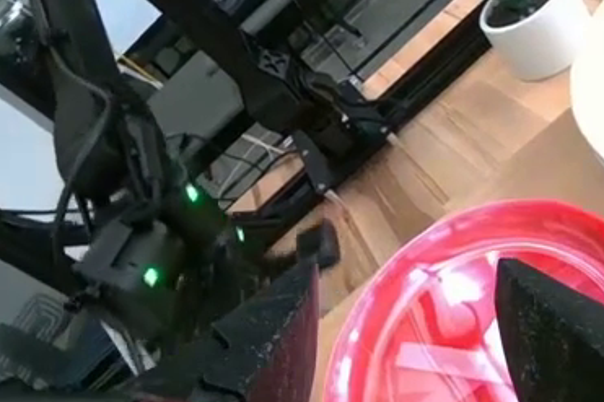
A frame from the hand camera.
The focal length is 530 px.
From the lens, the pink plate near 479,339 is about 24 cm away.
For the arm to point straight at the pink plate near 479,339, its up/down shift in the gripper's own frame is 9 cm down.
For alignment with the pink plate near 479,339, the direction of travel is right.
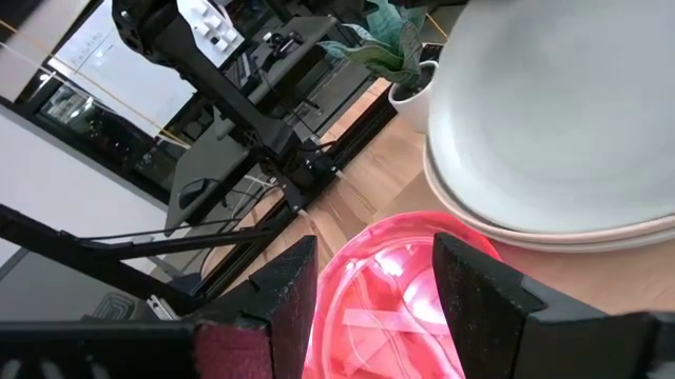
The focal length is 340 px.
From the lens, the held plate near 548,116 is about 25 cm away.
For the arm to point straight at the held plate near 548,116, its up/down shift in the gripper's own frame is 2 cm up.
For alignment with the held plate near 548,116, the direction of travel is right.
